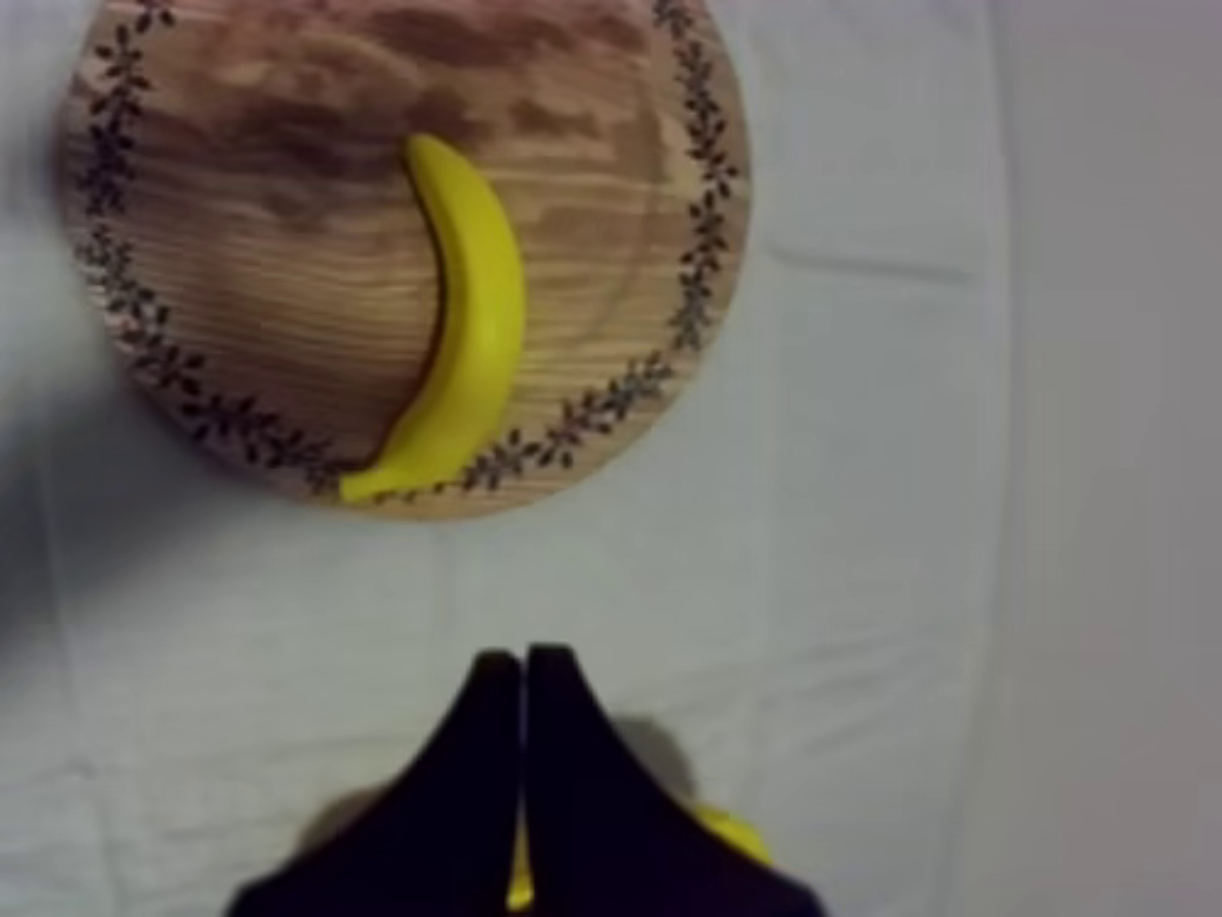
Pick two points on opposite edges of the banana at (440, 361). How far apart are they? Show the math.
Real span ~ 12.6 cm
Edges: (416, 490), (477, 174)
Apparent span = sqrt((477 - 416)**2 + (490 - 174)**2) = 322 px
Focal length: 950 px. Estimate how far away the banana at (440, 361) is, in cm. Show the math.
Distance = focal length * real span / apparent span = 950 * 12.6 / 322 = 37.2 cm
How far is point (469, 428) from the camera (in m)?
0.36
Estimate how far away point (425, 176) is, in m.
0.36
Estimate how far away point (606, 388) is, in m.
0.41
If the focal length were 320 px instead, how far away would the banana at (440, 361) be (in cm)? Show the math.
Distance = focal length * real span / apparent span = 320 * 12.6 / 322 = 12.5 cm
